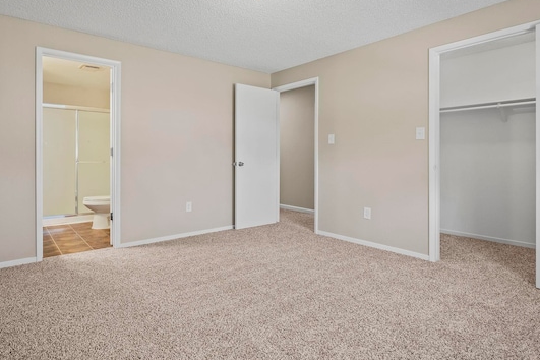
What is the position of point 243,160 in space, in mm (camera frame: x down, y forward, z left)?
(-282, 4502, 377)

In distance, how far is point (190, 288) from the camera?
2.44 meters

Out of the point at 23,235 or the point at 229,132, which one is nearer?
the point at 23,235

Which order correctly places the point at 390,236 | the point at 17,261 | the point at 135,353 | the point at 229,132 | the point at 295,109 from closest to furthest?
the point at 135,353
the point at 17,261
the point at 390,236
the point at 229,132
the point at 295,109

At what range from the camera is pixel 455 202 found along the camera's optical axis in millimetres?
4330

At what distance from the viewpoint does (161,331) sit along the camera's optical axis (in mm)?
1821

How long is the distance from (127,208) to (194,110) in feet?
4.81

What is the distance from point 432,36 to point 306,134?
3036 millimetres

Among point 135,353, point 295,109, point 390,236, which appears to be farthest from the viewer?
point 295,109

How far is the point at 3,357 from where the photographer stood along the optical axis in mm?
1530

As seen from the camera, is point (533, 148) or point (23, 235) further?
point (533, 148)

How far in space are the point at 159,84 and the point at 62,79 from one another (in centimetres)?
229

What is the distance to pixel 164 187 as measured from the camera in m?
3.84

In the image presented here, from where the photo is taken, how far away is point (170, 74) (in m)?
3.83

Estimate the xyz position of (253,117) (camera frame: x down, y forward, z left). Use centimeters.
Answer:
(-90, 458, 24)

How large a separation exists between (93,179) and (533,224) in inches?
242

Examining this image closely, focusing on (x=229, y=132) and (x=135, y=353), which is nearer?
(x=135, y=353)

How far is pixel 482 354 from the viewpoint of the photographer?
1.70 meters

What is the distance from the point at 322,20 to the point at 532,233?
3245 millimetres

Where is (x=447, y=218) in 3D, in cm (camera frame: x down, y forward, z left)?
(49, 440, -232)

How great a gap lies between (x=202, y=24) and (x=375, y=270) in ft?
9.11

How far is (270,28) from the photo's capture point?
318 centimetres

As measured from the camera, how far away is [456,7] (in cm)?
279
